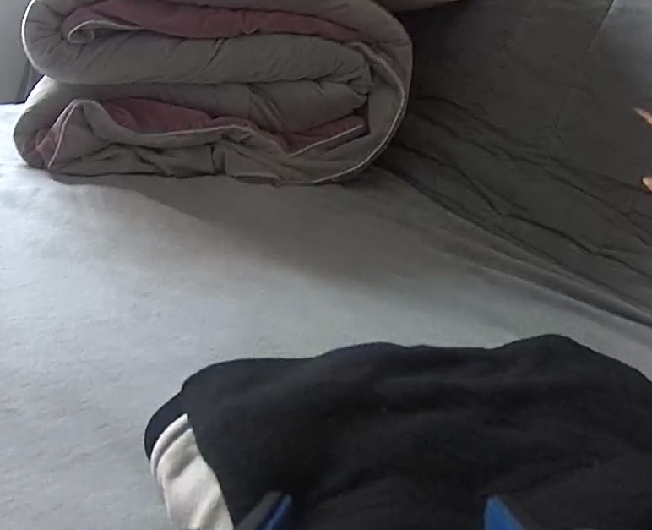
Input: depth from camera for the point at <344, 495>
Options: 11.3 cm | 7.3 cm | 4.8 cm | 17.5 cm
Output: 17.5 cm
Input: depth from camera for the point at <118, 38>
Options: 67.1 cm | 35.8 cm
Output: 67.1 cm
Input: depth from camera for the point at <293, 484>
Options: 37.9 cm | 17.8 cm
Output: 17.8 cm
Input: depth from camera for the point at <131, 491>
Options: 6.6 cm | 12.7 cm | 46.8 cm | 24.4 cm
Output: 24.4 cm
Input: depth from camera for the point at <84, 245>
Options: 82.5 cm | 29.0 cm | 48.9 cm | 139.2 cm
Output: 48.9 cm
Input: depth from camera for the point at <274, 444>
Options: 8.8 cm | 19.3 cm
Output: 19.3 cm
